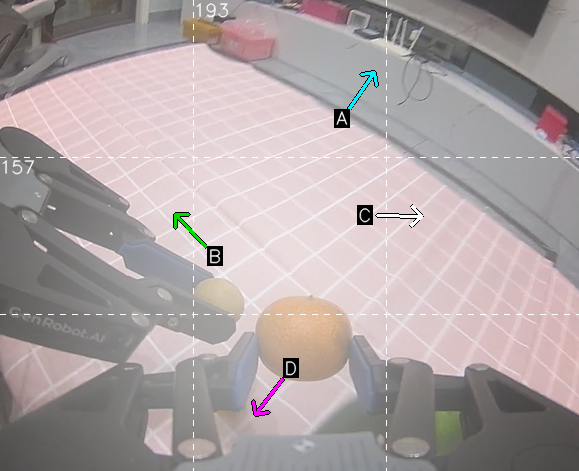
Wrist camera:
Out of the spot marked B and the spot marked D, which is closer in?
the spot marked D
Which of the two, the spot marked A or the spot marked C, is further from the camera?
the spot marked A
